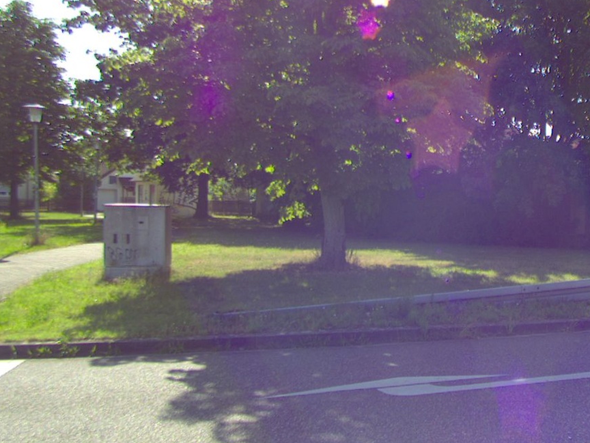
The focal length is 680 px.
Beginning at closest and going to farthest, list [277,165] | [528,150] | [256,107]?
[256,107] < [277,165] < [528,150]

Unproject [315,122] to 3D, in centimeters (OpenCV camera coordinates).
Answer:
(35, -153, 1097)

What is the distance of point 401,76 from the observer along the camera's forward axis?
38.6ft

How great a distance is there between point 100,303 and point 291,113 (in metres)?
4.06

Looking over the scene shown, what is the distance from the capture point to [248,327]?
8167 millimetres

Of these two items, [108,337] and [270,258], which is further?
[270,258]

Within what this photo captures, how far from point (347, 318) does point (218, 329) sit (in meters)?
1.52

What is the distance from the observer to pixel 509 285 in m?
11.0

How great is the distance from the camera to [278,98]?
10.7 m

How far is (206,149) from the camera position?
465 inches

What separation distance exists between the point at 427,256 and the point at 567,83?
9.39 metres

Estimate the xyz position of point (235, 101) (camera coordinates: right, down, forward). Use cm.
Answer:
(-94, -190, 1156)

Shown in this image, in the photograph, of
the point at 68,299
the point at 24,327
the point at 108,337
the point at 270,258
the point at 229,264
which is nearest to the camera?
the point at 108,337

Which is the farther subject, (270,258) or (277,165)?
(270,258)

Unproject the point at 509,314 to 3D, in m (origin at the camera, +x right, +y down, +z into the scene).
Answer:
(2.82, 1.18, 8.61)

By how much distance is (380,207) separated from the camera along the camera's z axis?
78.5 feet

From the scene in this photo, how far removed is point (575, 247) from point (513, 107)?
17.5ft

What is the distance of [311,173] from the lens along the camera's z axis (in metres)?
12.8

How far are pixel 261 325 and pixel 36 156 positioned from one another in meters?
33.6

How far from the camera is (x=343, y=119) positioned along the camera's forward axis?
1103 cm

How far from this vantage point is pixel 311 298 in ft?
32.2

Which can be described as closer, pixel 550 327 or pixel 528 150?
pixel 550 327

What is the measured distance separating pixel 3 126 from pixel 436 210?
2454 centimetres
